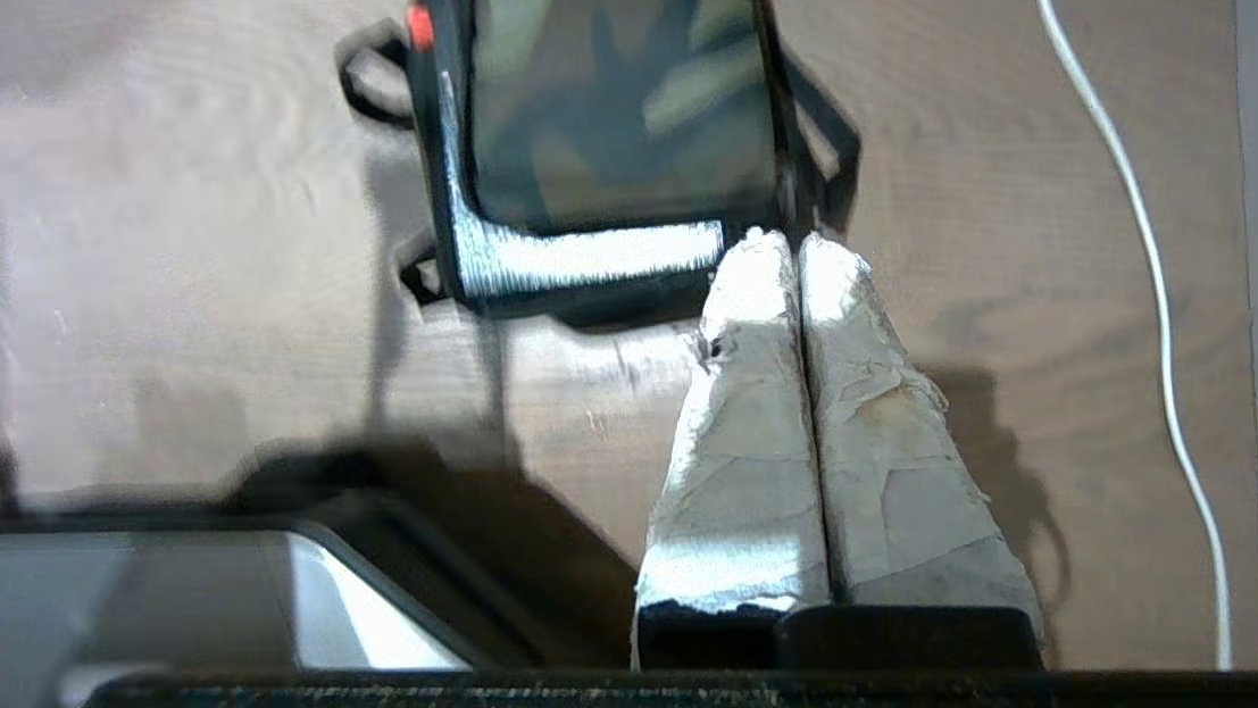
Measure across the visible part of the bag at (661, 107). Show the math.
True size ~ 37.7 cm
Edge pixels: (352, 107), (836, 107)
Size in the image = 836 - 352 = 484 px
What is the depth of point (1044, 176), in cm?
58.7
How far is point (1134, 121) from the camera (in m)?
0.58
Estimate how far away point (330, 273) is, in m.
0.61
